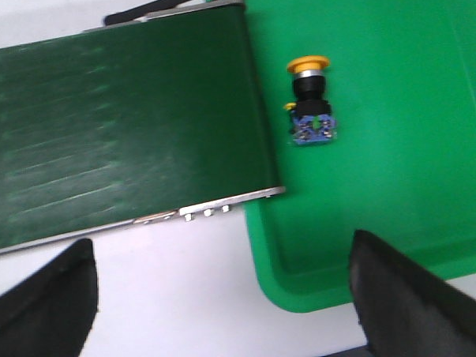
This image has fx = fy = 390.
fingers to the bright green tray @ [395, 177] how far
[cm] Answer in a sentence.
The separation between the fingertips and the bright green tray @ [395, 177] measures 29.1 cm.
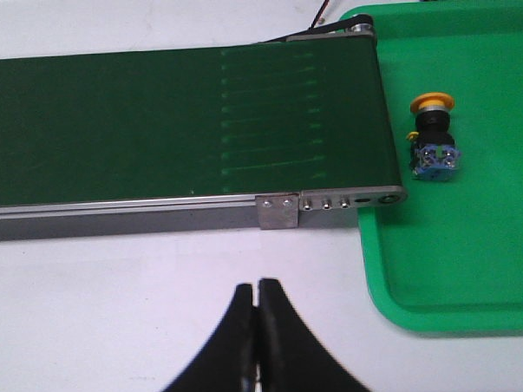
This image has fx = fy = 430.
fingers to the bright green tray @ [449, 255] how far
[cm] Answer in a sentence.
The separation between the fingertips and the bright green tray @ [449, 255] measures 29.2 cm.
